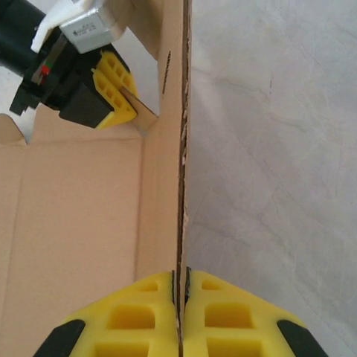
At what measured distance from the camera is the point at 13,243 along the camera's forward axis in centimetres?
33.0

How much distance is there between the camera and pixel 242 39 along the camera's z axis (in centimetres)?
36.4

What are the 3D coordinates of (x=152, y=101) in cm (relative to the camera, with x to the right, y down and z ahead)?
(-3.2, -9.6, 36.4)

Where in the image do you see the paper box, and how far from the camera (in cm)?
(68, 224), 32.4 cm

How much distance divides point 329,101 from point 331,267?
7.05 inches

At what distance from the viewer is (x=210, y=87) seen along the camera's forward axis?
356mm

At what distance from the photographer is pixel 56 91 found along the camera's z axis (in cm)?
25.7

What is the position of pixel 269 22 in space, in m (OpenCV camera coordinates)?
(0.112, -0.194, 0.363)

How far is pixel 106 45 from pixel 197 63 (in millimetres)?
139

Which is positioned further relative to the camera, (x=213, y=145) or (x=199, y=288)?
(x=213, y=145)

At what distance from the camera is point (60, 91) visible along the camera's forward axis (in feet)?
0.836

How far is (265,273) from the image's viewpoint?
295 millimetres

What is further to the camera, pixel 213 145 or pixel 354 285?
pixel 213 145

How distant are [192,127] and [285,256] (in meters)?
0.176

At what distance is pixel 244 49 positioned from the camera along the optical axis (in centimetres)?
36.0

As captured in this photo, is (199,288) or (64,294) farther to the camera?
(64,294)

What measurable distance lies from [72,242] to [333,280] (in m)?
0.270

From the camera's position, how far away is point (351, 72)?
32.9 centimetres
